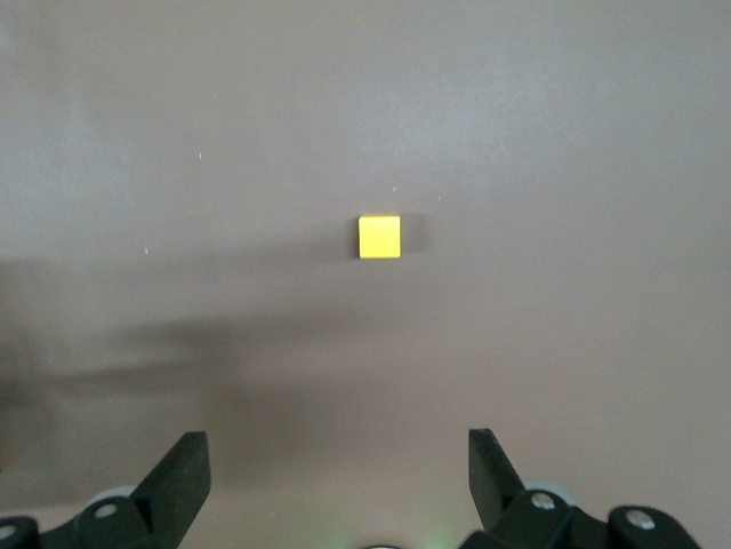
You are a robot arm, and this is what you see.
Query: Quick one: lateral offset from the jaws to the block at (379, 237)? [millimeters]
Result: Right 28 millimeters.
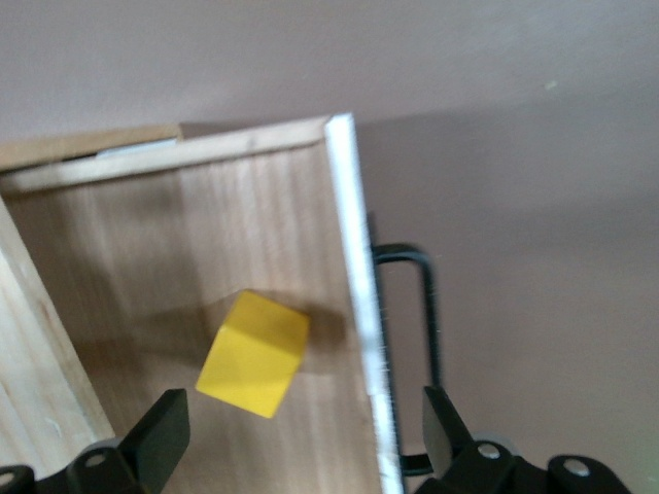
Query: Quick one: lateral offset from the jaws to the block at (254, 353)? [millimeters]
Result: Left 27 millimeters.
